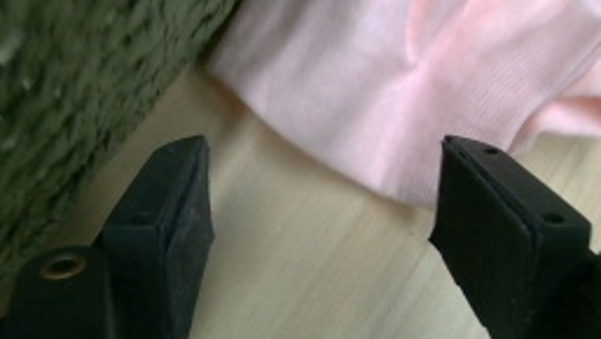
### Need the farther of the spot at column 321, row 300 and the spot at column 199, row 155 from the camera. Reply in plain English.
The spot at column 321, row 300 is further.

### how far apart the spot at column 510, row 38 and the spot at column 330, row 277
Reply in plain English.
approx 84 mm

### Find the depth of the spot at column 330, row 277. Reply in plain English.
144 mm.

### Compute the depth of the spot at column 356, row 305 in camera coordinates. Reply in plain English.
Its depth is about 144 mm.

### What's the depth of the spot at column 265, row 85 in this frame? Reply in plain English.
Its depth is about 139 mm.

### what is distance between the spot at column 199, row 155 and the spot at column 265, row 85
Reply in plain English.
~49 mm

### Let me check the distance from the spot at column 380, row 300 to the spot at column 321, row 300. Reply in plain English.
Close to 17 mm.

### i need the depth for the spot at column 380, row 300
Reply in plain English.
146 mm or so.

